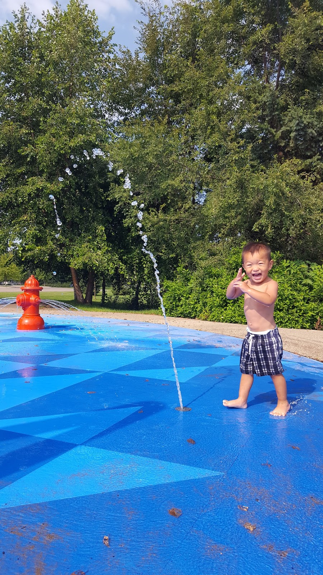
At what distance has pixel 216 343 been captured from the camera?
24.8 feet

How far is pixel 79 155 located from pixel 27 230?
3.43m

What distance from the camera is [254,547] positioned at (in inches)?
70.0

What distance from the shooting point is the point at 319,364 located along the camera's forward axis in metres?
5.76

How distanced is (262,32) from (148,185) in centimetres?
736

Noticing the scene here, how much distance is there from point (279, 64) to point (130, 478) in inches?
647

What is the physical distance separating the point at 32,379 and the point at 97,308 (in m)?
10.3

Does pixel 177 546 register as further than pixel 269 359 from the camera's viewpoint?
No

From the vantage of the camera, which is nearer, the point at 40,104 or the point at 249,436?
the point at 249,436

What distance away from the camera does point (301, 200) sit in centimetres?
1138

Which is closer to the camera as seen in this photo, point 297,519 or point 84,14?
point 297,519

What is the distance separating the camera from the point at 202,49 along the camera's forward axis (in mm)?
16234

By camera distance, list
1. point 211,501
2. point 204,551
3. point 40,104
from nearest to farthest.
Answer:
point 204,551 → point 211,501 → point 40,104

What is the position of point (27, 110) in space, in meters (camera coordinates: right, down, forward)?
(-4.86, -6.40, 14.52)

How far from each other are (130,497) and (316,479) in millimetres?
1129

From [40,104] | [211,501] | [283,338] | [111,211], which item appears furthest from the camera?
[111,211]

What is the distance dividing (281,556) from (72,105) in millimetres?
15287

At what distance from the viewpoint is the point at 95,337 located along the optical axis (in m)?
7.91

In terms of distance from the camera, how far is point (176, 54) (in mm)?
17391

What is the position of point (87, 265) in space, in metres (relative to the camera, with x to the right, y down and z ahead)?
(-2.80, -0.83, 15.22)

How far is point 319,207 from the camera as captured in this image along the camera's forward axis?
11.5 m

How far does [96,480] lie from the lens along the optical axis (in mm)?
2369

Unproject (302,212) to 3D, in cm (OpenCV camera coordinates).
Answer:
(385, -205, 1095)
